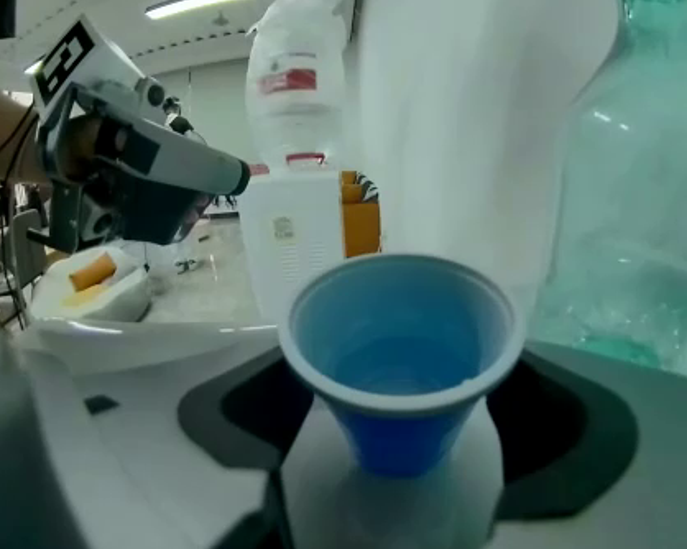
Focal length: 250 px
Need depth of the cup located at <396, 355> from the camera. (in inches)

About 4.9 in.

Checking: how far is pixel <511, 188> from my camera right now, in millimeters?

It's 303 mm away.

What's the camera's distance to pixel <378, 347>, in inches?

About 4.9 in from the camera.

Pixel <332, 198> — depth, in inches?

24.8 in, roughly.

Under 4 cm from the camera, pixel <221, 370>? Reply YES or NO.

NO

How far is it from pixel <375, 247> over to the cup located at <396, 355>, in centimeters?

approx 174.6 cm

